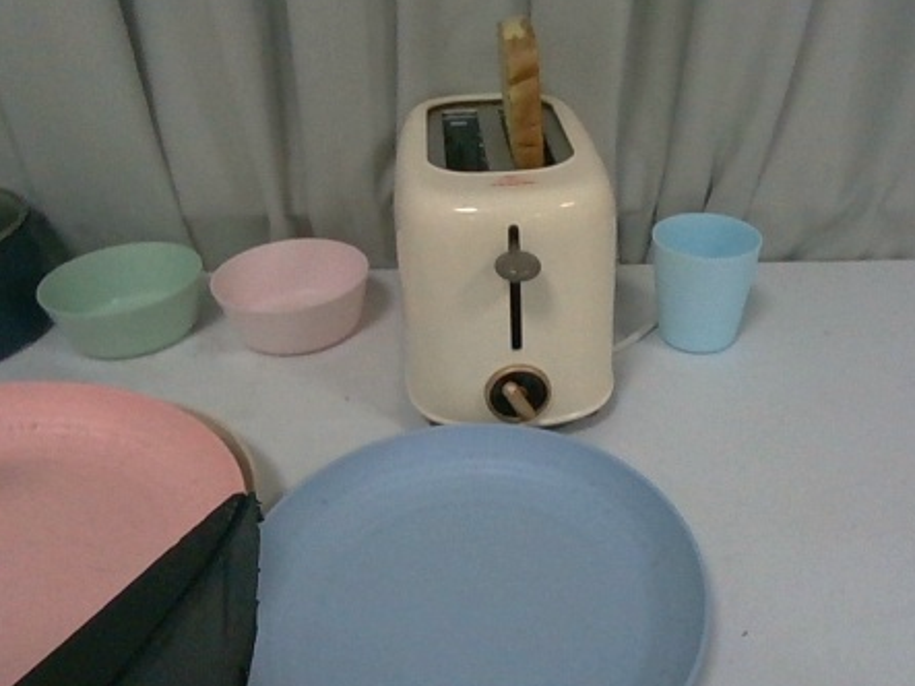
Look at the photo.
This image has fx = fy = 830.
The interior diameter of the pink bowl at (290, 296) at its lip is 10.7 cm.
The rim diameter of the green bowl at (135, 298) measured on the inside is 10.7 cm.
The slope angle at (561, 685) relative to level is 1 deg.
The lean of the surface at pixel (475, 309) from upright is 1 deg.
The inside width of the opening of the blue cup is 6.8 cm.
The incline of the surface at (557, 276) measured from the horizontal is 89 deg.
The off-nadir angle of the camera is 58 deg.
